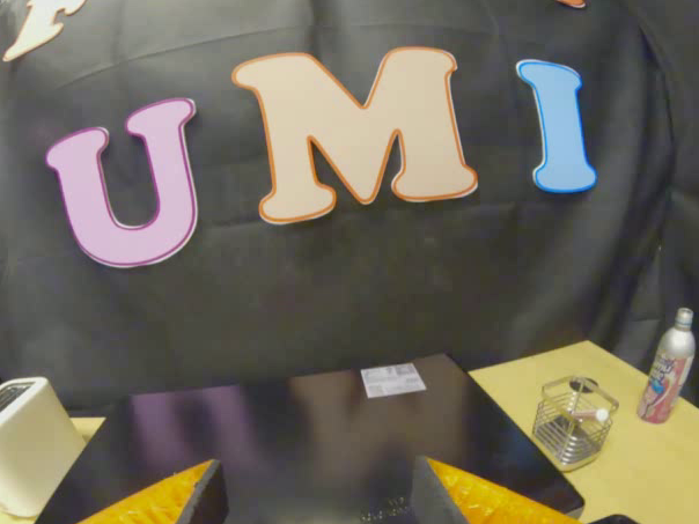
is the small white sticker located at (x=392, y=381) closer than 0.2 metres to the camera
no
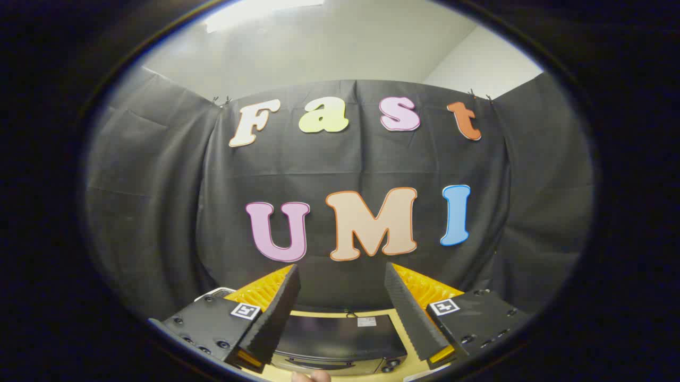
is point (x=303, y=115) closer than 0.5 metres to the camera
no
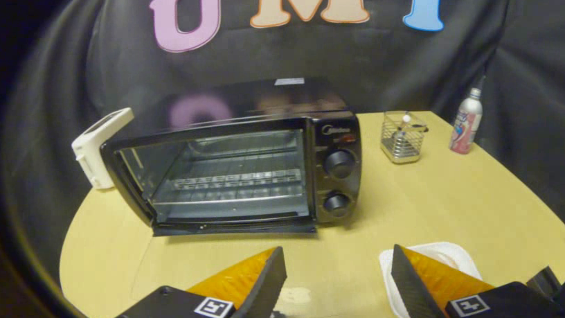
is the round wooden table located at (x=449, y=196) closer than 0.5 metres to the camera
yes
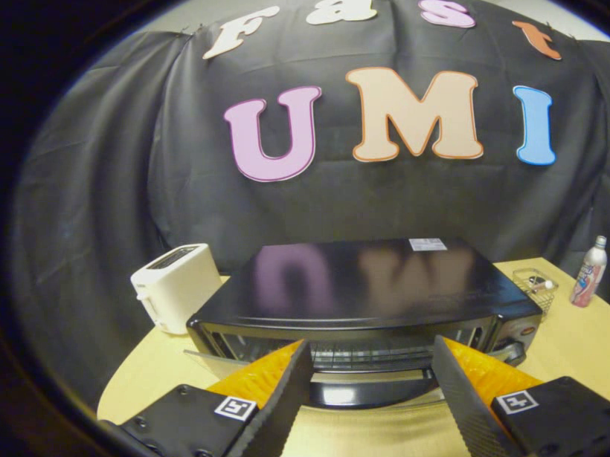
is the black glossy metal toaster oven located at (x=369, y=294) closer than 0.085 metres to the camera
no
